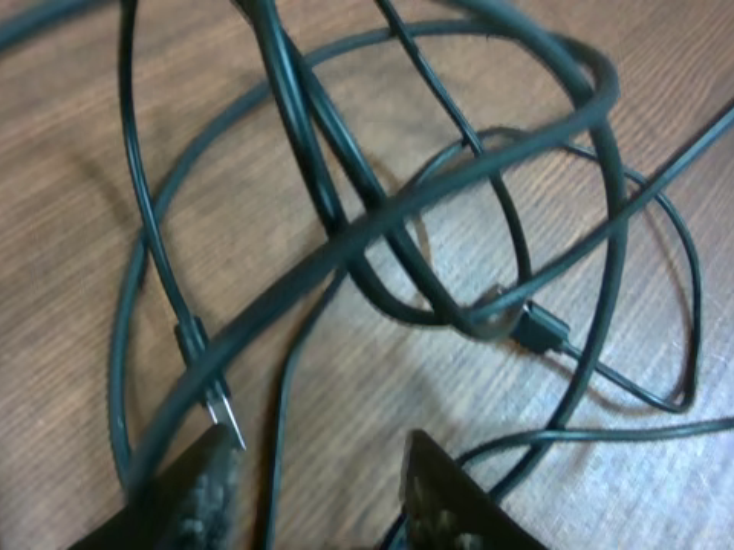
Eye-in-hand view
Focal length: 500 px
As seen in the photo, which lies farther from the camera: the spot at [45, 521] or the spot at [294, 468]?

spot at [294, 468]

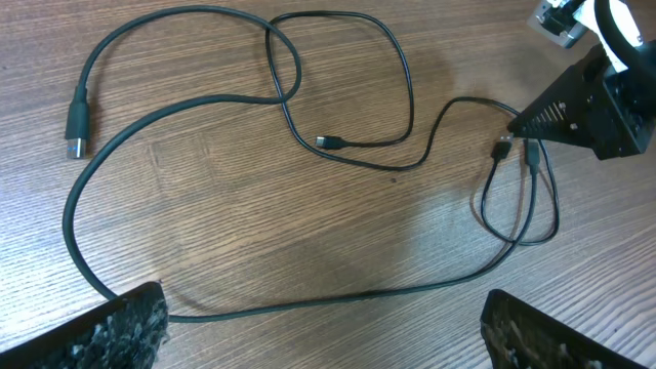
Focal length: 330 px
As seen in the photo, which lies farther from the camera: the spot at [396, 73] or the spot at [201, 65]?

spot at [396, 73]

